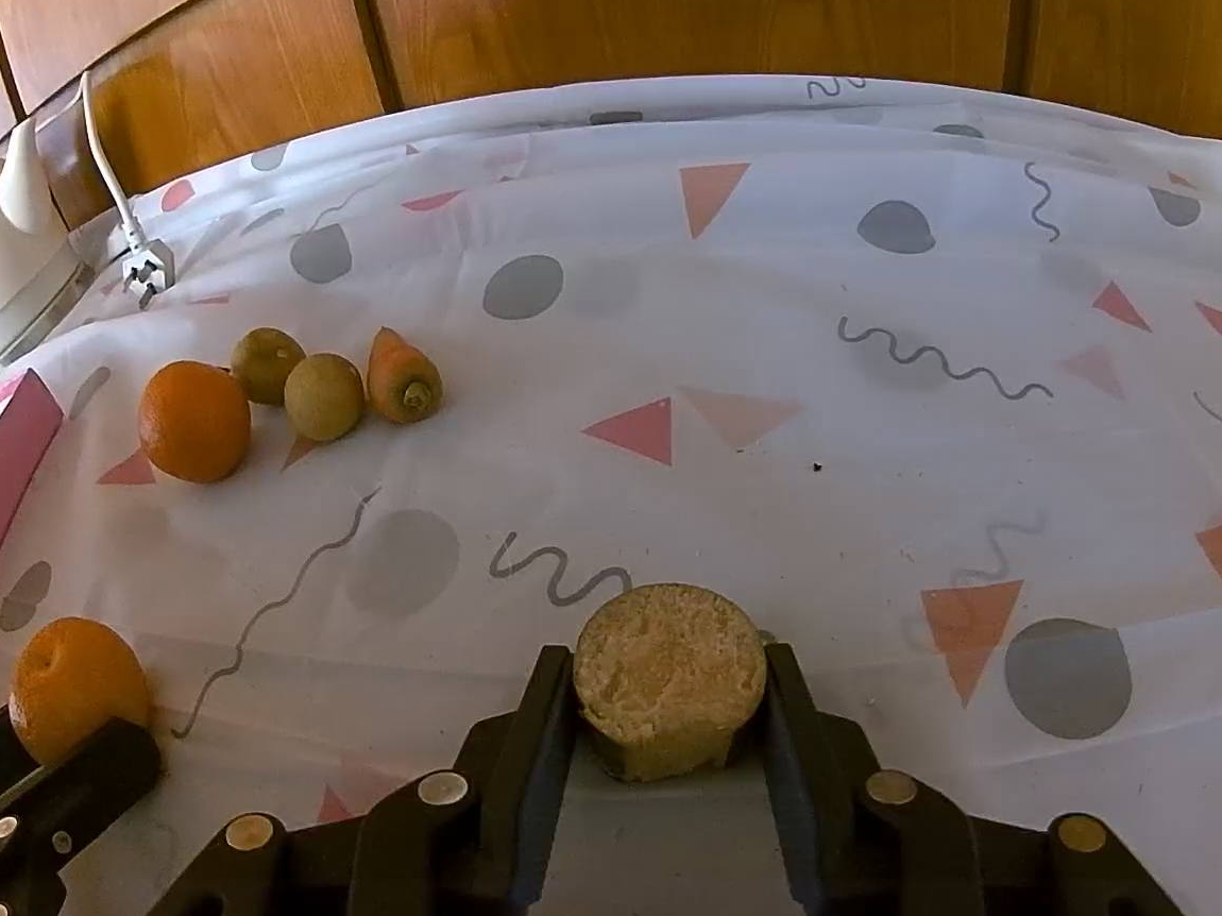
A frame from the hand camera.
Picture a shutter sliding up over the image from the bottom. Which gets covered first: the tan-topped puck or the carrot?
The tan-topped puck.

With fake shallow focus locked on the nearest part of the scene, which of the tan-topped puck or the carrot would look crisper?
The tan-topped puck.

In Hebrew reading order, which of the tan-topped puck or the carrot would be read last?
The carrot.

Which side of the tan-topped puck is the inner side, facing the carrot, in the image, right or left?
Left.

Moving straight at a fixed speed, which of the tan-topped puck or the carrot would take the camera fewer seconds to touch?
The tan-topped puck.

